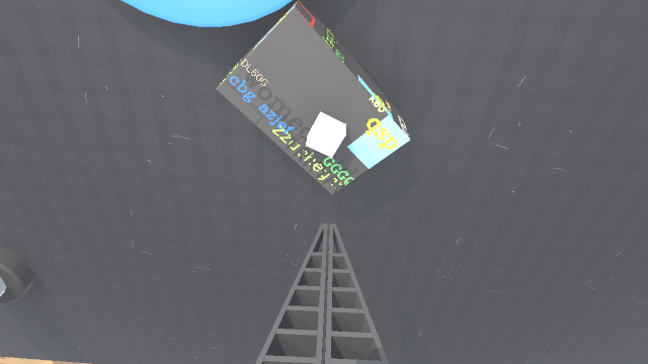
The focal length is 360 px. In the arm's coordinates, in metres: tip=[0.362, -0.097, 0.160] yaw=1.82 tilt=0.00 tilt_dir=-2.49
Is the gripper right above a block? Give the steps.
Block: at (326, 134)
Spot straight below the gripper: (332, 134)
Offset right in the image ≈ -0.004 m
Offset up in the image ≈ 0.000 m
Image right, in the arm's axes = (cos(yaw), sin(yaw)) = (cos(1.82), sin(1.82)) = (-0.247, 0.969)
Image up, in the arm's axes = (-sin(yaw), cos(yaw)) = (-0.969, -0.247)
Move = offset right · image right + offset up · image up = -0.004 · (-0.247, 0.969) + 0.000 · (-0.969, -0.247) = (0.001, -0.004) m
Goal = tip + move = (0.362, -0.097) + (0.001, -0.004) = (0.363, -0.101) m
Length of the move = √(0.001² + (-0.004)²) = 0.004 m
Lined up (within 0.02 m)? 0.004 < 0.02, so yes
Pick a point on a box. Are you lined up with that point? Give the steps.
Box: at (309, 87)
Spot straight below the gripper: (332, 134)
Offset right in the image ≈ -0.017 m
Offset up in the image ≈ 0.026 m
Image right, in the arm's axes = (cos(yaw), sin(yaw)) = (cos(1.82), sin(1.82)) = (-0.247, 0.969)
Image up, in the arm's axes = (-sin(yaw), cos(yaw)) = (-0.969, -0.247)
Move = offset right · image right + offset up · image up = -0.017 · (-0.247, 0.969) + 0.026 · (-0.969, -0.247) = (-0.021, -0.023) m
Goal = tip + move = (0.362, -0.097) + (-0.021, -0.023) = (0.341, -0.120) m
Length of the move = √((-0.021)² + (-0.023)²) = 0.031 m
Lined up (within 0.02 m)? 0.031 ≥ 0.02, so no
